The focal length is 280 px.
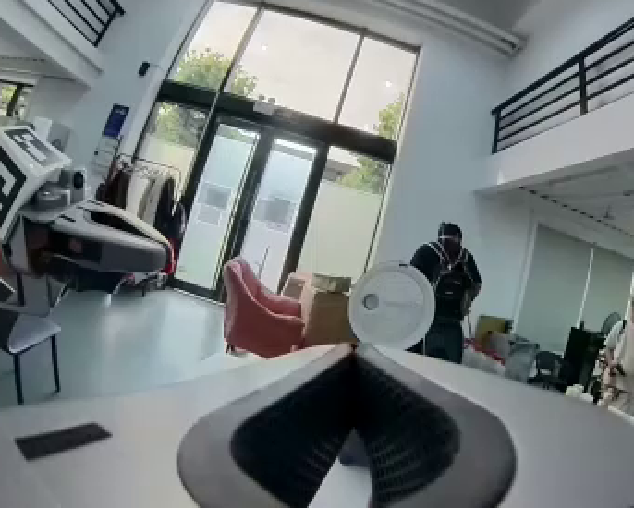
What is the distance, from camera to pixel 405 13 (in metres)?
2.918

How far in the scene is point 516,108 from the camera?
8.907 ft

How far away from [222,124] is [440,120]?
2.930 meters

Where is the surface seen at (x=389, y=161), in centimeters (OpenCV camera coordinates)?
(94.1, -121.4, 346.0)

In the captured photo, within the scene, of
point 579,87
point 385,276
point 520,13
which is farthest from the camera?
point 520,13

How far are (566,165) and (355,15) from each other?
11.329 feet

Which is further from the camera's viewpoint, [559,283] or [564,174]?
[559,283]

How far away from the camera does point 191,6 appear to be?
3.005 m

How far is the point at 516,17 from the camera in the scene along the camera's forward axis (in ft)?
8.166

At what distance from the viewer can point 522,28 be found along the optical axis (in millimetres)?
2483

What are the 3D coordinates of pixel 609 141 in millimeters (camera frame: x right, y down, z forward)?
(2162, -766, 1301)

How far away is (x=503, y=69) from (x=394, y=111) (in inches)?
77.84

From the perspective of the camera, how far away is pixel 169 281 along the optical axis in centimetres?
356.6

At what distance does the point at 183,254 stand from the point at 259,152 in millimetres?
1642

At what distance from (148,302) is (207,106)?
2.537 metres

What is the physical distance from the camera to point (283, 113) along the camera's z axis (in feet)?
11.105

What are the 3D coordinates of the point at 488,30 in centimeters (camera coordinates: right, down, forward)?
(235.2, -309.8, 268.4)

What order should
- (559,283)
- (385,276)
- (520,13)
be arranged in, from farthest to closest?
(559,283) → (520,13) → (385,276)

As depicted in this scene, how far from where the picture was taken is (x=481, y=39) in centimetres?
288.7

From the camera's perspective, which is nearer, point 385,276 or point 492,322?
point 385,276

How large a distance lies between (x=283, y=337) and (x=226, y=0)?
15.724 feet

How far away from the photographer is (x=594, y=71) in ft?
4.870

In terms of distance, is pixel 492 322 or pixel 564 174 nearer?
pixel 564 174
